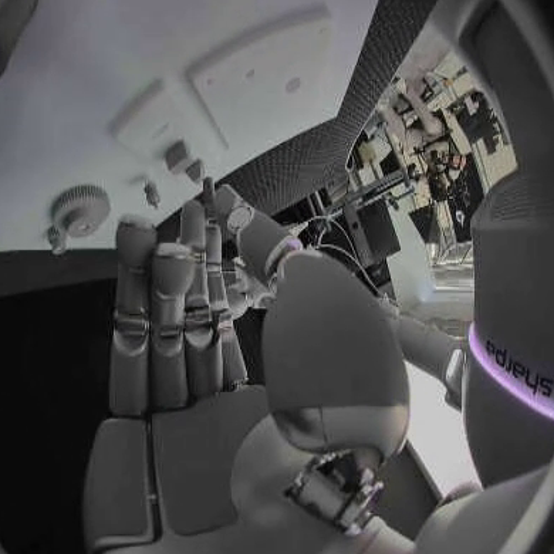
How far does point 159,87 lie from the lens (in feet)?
0.283

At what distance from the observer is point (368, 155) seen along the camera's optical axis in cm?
116.4

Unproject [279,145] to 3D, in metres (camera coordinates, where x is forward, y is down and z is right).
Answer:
(0.254, -0.154, 0.007)

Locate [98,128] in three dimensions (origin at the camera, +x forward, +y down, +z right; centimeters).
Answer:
(7.6, -8.4, -11.9)

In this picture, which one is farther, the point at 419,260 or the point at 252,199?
the point at 419,260

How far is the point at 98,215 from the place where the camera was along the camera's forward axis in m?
0.128

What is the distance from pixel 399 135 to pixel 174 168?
2668 millimetres

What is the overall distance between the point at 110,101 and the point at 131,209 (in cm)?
14.0

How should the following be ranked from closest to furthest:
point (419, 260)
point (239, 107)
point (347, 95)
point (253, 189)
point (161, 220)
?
point (239, 107) → point (347, 95) → point (161, 220) → point (253, 189) → point (419, 260)

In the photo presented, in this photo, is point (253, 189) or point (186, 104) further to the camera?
point (253, 189)

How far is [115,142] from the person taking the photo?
97 millimetres

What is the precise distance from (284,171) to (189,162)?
9.62 inches

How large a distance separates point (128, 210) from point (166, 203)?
0.184 ft

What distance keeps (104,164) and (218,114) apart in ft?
0.347

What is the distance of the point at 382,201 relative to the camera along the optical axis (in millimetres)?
1152

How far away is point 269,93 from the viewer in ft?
0.476

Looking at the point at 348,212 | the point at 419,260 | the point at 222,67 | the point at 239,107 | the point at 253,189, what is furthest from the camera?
the point at 419,260

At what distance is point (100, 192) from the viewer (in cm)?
11.9

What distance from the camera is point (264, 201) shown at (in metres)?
0.465

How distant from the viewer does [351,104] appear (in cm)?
22.8

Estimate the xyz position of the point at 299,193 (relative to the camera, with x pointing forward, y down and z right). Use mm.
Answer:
(556, -201, 70)

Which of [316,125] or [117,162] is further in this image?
[316,125]

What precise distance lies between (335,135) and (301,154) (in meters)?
0.070
